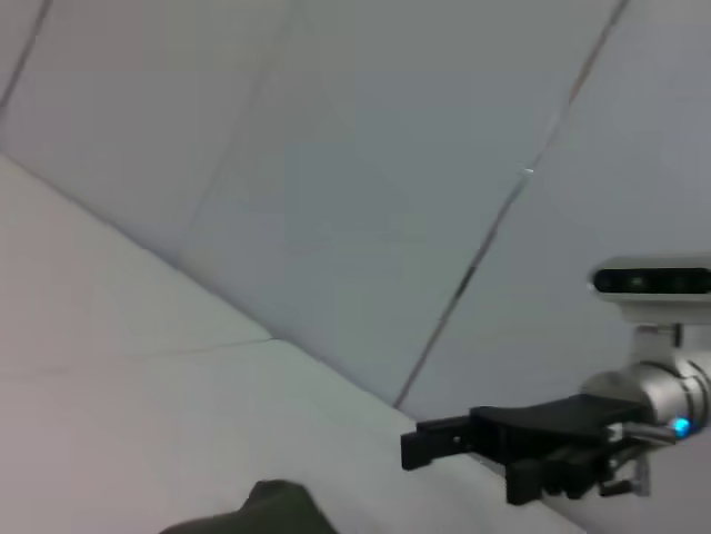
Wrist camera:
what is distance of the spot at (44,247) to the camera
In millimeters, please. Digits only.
729
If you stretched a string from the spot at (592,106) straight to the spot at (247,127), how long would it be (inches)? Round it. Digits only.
16
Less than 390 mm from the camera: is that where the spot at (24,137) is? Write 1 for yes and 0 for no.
0
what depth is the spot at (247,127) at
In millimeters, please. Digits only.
849
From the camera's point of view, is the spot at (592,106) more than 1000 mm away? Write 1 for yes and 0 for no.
0
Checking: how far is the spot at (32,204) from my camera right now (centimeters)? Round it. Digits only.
85
